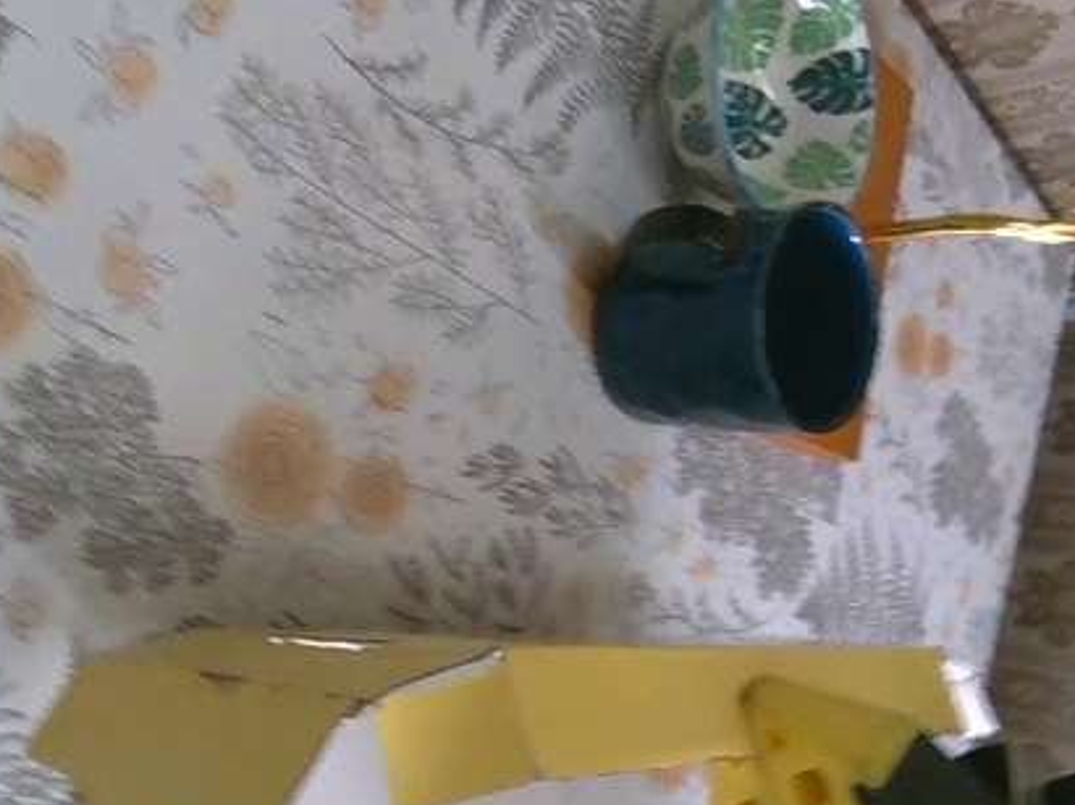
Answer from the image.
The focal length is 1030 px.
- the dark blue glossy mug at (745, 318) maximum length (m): 0.12
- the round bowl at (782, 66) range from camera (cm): 47
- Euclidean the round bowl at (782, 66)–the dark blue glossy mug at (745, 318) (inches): 7
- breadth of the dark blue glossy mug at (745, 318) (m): 0.08
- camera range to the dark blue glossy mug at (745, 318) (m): 0.37
